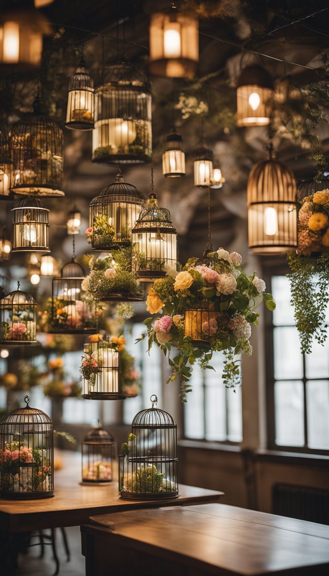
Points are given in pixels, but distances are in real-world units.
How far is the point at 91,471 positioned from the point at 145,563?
225 cm

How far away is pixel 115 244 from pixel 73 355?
7814 mm

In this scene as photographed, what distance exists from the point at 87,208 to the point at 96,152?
5.37 meters

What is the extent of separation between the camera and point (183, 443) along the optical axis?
970 centimetres

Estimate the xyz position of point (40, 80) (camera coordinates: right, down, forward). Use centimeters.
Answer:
(-120, -201, 701)

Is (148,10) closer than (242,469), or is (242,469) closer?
(148,10)

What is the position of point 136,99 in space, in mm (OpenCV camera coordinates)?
(-231, -1577, 6062)

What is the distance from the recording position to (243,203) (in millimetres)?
8430

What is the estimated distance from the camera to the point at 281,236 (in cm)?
392

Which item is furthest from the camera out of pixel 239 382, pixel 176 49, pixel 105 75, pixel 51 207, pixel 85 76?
pixel 51 207

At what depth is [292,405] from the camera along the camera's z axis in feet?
27.2

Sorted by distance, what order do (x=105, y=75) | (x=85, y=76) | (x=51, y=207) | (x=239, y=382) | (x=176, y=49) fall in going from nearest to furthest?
(x=176, y=49)
(x=239, y=382)
(x=85, y=76)
(x=105, y=75)
(x=51, y=207)

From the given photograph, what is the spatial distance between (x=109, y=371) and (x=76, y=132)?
4306mm

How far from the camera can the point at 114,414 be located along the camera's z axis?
11.8 m

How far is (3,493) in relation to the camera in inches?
223

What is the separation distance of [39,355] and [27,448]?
567cm

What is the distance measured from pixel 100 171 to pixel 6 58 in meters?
6.59

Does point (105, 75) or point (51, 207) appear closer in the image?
point (105, 75)

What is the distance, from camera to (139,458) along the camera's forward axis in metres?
5.53

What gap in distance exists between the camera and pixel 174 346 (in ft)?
17.2

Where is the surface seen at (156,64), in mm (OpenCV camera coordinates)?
(-43, -1205, 3922)

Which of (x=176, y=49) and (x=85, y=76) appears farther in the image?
(x=85, y=76)

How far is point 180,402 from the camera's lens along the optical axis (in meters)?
10.2
